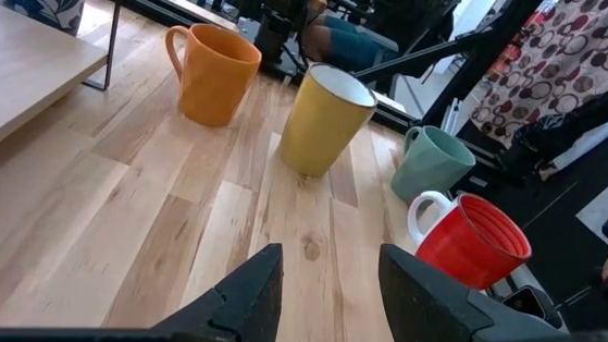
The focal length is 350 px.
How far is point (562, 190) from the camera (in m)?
2.345
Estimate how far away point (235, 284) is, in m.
0.076
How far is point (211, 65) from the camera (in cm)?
39.4
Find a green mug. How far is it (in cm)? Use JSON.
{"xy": [439, 159], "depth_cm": 47.7}
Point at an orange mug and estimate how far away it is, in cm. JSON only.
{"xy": [218, 69], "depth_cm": 39.6}
